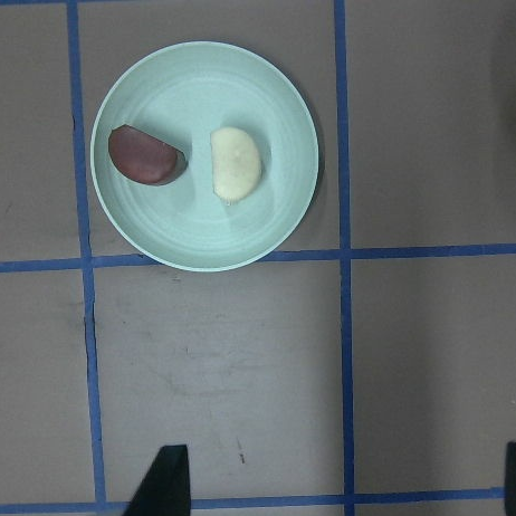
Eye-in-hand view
The width of the pale green plate is 19.9 centimeters.
Looking through the camera, the pale green plate is about 46.8 centimeters away.
